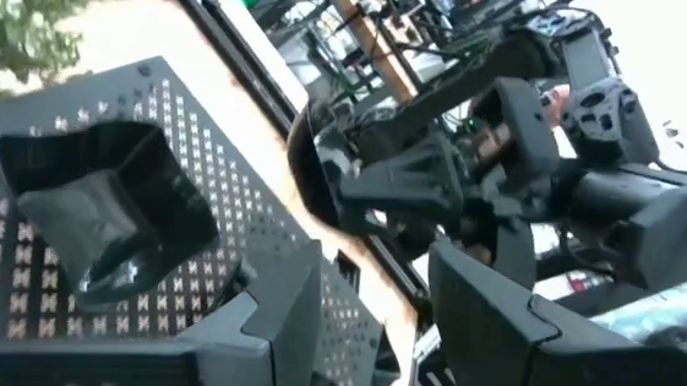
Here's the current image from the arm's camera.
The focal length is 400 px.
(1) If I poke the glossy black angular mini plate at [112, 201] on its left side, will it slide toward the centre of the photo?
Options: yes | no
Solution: yes
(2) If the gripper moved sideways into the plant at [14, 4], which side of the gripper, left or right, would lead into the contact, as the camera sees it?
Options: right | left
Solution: left
